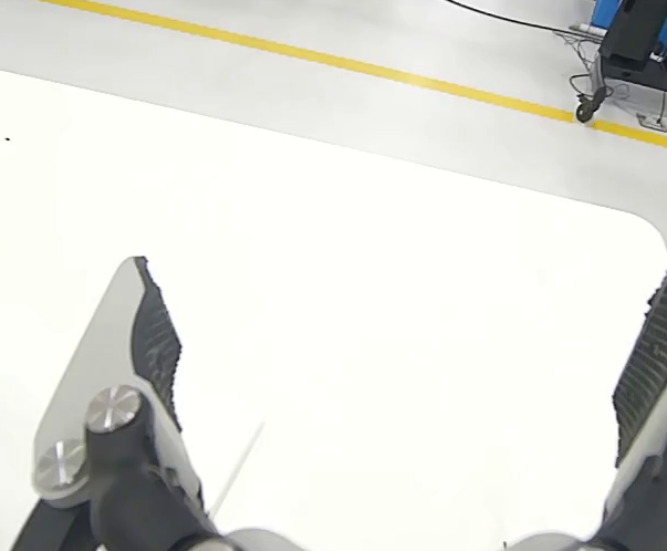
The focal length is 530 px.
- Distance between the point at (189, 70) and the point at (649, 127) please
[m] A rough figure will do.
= 1.81
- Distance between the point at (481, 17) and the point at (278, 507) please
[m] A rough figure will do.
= 2.83
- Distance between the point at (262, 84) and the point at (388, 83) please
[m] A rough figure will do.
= 0.48
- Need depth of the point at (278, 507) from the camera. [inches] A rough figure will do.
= 11
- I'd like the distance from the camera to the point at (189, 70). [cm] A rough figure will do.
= 189
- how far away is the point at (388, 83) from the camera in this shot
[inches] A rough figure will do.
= 78
